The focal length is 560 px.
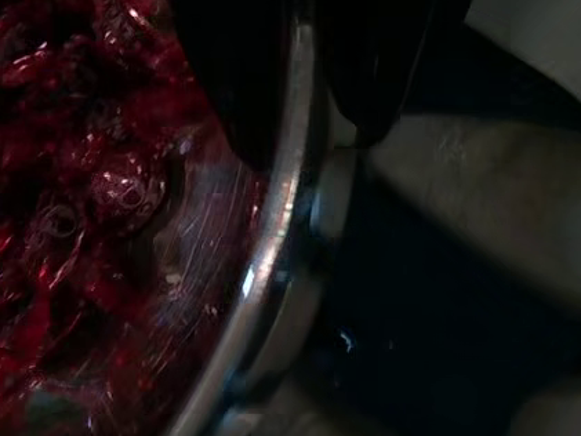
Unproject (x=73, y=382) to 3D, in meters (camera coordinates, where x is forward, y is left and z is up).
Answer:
(0.133, 0.053, -0.040)

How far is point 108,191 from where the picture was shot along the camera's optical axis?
5.39 inches

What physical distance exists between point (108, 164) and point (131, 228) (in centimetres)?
1.8

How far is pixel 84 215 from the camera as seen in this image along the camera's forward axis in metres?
0.136

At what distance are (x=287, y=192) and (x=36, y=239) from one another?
0.267 ft

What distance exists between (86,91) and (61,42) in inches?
0.65

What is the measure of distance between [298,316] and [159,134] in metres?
0.066

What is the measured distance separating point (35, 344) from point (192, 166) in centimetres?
5.8

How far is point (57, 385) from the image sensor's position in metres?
0.132

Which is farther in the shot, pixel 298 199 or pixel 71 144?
pixel 71 144

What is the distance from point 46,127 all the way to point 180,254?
0.049 meters

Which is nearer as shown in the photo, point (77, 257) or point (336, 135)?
point (336, 135)

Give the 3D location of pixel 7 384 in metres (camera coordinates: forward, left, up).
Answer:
(0.132, 0.069, -0.041)

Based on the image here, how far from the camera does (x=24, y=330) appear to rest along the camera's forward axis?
13.4 centimetres

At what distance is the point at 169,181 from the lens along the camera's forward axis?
5.45 inches

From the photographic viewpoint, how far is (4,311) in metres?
0.135

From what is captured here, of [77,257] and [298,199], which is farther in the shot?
[77,257]

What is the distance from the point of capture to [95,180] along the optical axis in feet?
0.451

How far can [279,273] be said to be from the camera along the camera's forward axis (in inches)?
3.58

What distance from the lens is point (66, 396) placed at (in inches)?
5.28

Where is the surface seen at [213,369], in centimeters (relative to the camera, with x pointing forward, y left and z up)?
(9.1, 1.3, -2.5)
